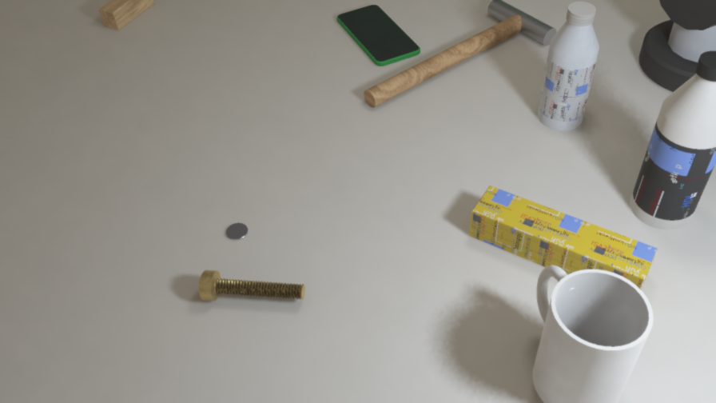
Estimate the camera's range to the phone at column 378, row 35. [inches] No need to be exact.
Answer:
40 in.
Estimate the camera's range to the spot at column 486, row 205. [inches] No need to be exact.
Answer:
28 in.
Estimate the camera's range to the bottle at column 569, row 69. [inches] No need to be exact.
Answer:
31 in.
